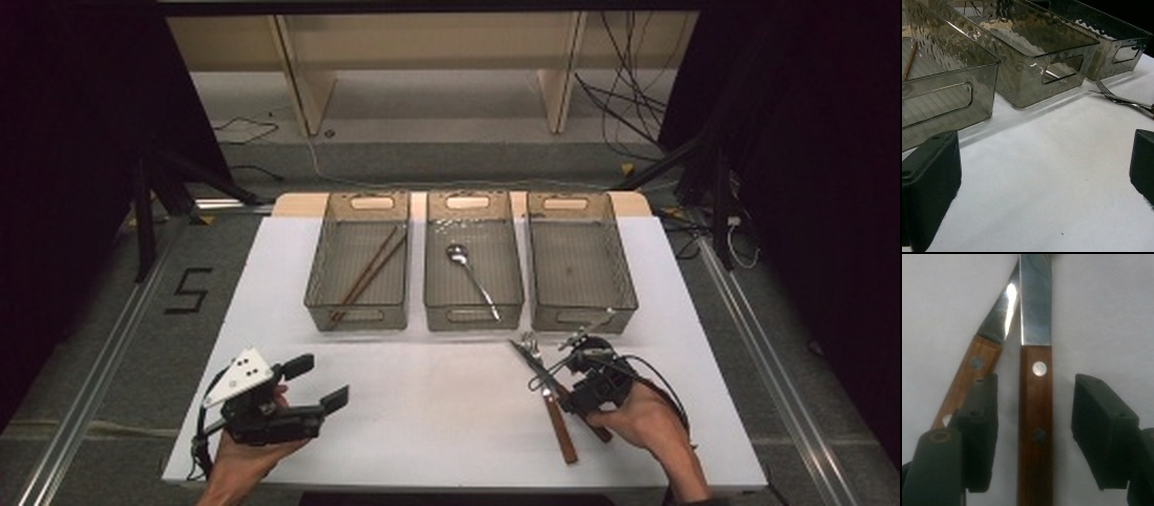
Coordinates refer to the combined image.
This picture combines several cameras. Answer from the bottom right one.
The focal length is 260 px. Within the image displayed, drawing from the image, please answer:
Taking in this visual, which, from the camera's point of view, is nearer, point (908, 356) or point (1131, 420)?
point (1131, 420)

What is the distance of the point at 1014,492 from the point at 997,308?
0.085 metres

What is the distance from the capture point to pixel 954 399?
4.16 inches

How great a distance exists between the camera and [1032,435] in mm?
106

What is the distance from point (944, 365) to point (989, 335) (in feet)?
0.094

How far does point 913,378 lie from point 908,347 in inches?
0.59

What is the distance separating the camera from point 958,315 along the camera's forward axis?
119mm

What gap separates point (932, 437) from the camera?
6.5 centimetres

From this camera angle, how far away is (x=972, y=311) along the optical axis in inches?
4.68

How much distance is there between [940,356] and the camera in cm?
12.0

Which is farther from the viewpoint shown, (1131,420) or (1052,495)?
(1052,495)

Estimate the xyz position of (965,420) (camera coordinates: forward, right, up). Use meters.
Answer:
(0.069, -0.017, -0.011)

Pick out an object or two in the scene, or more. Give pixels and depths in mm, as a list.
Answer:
- fork [980,355]: 107 mm
- wooden-handled cutlery [1034,412]: 106 mm

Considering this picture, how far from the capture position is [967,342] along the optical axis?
11.9 centimetres

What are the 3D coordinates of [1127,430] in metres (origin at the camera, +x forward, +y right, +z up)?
(0.071, 0.027, -0.014)

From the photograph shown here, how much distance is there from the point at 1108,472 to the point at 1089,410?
1.9 centimetres

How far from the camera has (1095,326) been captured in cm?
11.8
